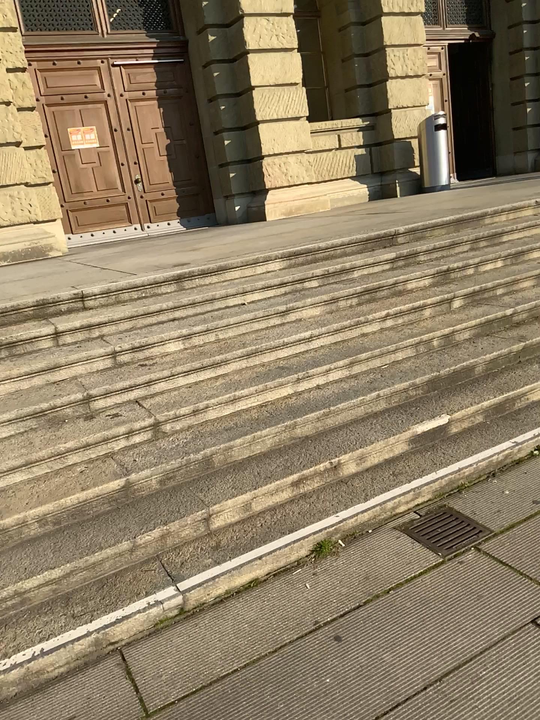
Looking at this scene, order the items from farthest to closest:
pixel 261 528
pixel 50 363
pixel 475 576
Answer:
pixel 50 363, pixel 261 528, pixel 475 576

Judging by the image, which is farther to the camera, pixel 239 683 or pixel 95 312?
pixel 95 312

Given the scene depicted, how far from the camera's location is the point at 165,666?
2.11 metres

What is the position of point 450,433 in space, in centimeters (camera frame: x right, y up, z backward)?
(101, -45, -332)

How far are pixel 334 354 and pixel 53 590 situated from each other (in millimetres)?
2162

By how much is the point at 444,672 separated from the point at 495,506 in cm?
109

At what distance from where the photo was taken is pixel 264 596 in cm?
243

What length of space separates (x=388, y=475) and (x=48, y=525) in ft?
5.38

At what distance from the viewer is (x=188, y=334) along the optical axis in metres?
3.86

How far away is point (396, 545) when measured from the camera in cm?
264

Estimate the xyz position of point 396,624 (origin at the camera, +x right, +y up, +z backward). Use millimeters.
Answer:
(463, -985, -2158)

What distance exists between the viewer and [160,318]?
398cm

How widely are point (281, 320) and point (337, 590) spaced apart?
2.06 m

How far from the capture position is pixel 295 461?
120 inches

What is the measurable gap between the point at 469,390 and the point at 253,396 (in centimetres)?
132

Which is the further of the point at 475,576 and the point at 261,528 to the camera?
the point at 261,528

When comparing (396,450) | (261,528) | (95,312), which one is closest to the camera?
(261,528)

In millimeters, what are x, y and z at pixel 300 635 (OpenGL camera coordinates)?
(118, -1039, -2186)

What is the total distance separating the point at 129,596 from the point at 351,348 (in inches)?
83.8

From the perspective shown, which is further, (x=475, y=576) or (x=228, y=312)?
(x=228, y=312)

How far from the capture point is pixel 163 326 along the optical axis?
3891 mm

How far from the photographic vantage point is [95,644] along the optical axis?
2.25 m

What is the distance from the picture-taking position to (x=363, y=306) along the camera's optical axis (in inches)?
170
